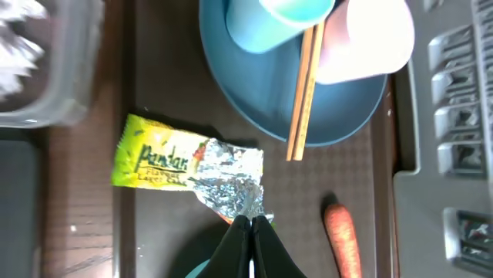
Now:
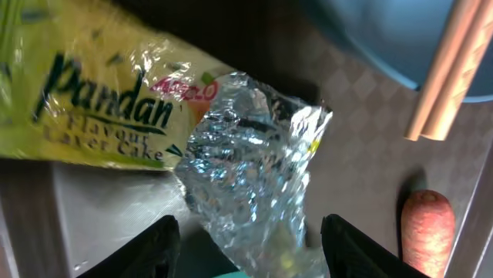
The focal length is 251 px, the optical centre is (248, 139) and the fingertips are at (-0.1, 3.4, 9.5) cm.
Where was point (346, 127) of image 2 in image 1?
[277, 167]
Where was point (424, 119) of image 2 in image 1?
[291, 150]
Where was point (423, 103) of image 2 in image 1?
[289, 143]
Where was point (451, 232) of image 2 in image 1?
[349, 224]
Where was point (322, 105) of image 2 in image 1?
[259, 148]
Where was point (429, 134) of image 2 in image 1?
[294, 157]
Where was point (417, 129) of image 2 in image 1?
[289, 155]
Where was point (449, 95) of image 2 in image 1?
[299, 136]
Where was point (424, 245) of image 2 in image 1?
[337, 236]
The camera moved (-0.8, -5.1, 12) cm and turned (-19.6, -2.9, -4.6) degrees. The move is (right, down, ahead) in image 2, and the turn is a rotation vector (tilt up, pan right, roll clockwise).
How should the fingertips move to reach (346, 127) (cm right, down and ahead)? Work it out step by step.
In image 1: (277, 167)
Lens distortion: small
With the camera's turn undone = (277, 167) rotated by (19.6, 2.9, 4.6) degrees = (292, 83)
Shift in x = 292 − 346 = -54 px
Pixels from centre = 292 − 248 = 44 px
Depth = (focal length × move right − pixels from centre × move ahead) ÷ shift = (251 × (-0.8) − 44 × 12) ÷ (-54) = (-200.8 − 528) ÷ (-54) = -728.8 ÷ (-54) = 13.5 cm
Right of the camera = (x − centre x) × depth ÷ focal length = (346 − 248) × 13.5 ÷ 251 = 5.3 cm
Down from the camera = (y − centre y) × depth ÷ focal length = (127 − 139) × 13.5 ÷ 251 = -0.6 cm
Offset = (right, down, depth) − fingertips = (5.3, -0.6, 13.5) − (-0.1, 3.4, 9.5) = (5.4, -4.0, 4.0) cm
If I closed now, would that point be between the fingertips? no
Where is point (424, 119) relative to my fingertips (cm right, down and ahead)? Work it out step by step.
In image 1: (291, 150)
Lens distortion: small
With the camera's turn undone = (291, 150) rotated by (19.6, 2.9, 4.6) degrees = (309, 66)
Shift in x = 309 − 424 = -115 px
Pixels from centre = 309 − 248 = 61 px
Depth = (focal length × move right − pixels from centre × move ahead) ÷ shift = (251 × (-0.8) − 61 × 12) ÷ (-115) = (-200.8 − 732) ÷ (-115) = -932.8 ÷ (-115) = 8.1 cm
Right of the camera = (x − centre x) × depth ÷ focal length = (424 − 248) × 8.1 ÷ 251 = 5.7 cm
Down from the camera = (y − centre y) × depth ÷ focal length = (119 − 139) × 8.1 ÷ 251 = -0.6 cm
Offset = (right, down, depth) − fingertips = (5.7, -0.6, 8.1) − (-0.1, 3.4, 9.5) = (5.8, -4.0, -1.4) cm
If I closed now, would that point be between the fingertips? no
